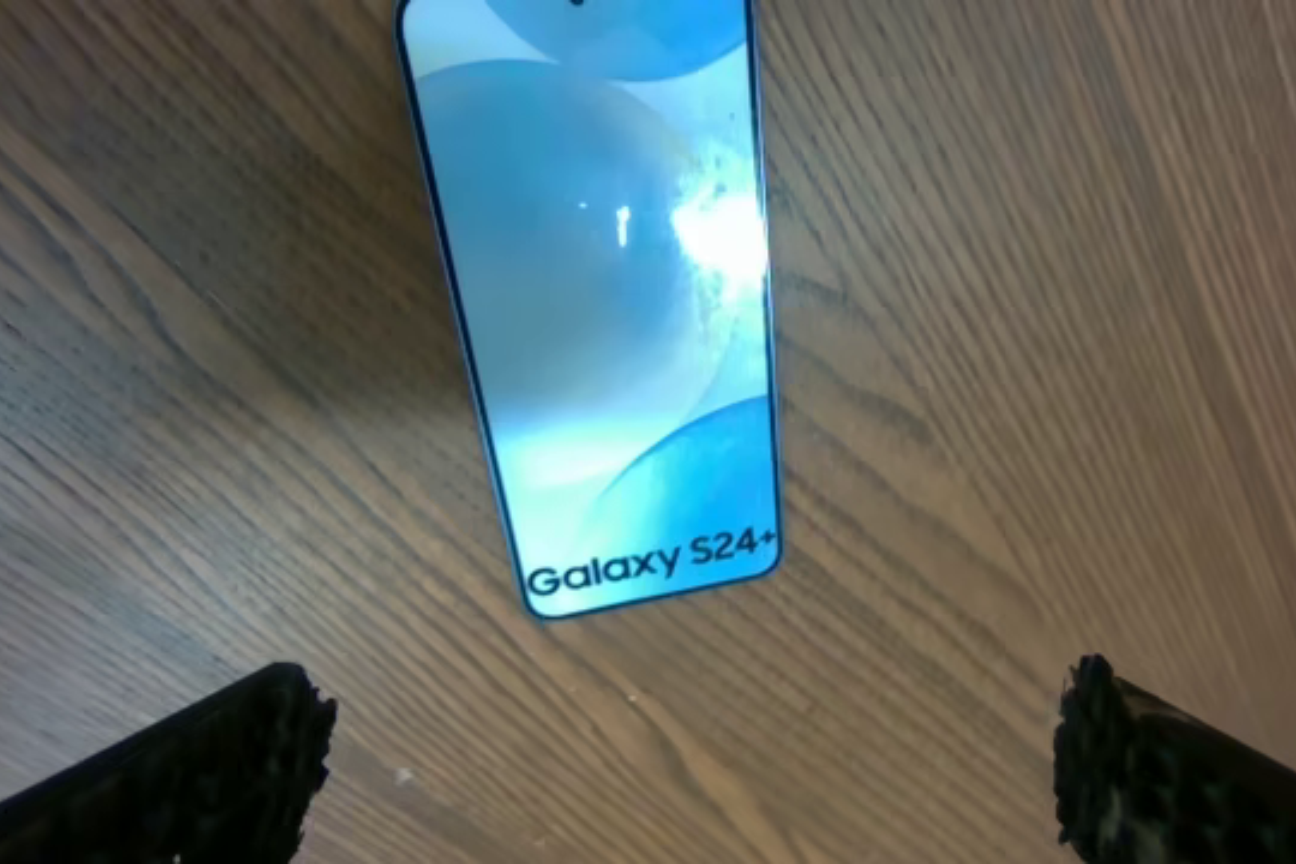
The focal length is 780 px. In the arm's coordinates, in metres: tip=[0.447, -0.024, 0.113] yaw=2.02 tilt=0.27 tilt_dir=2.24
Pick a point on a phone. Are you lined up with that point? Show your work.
Phone: at (584, 97)
Spot straight below the gripper: (582, 400)
Gap right in the picture ≈ 0.003 m
Gap up in the picture ≈ 0.069 m
Picture right, in the arm's axes = (cos(yaw), sin(yaw)) = (cos(2.02), sin(2.02)) = (-0.434, 0.901)
Picture up, in the arm's axes = (-sin(yaw), cos(yaw)) = (-0.901, -0.434)
Move = gap right · picture right + gap up · picture up = 0.003 · (-0.434, 0.901) + 0.069 · (-0.901, -0.434) = (-0.063, -0.027) m
New position = tip + move = (0.447, -0.024) + (-0.063, -0.027) = (0.384, -0.051) m
Length of the move = √((-0.063)² + (-0.027)²) = 0.069 m
Lined up (within 0.02 m)? 0.069 ≥ 0.02, so no
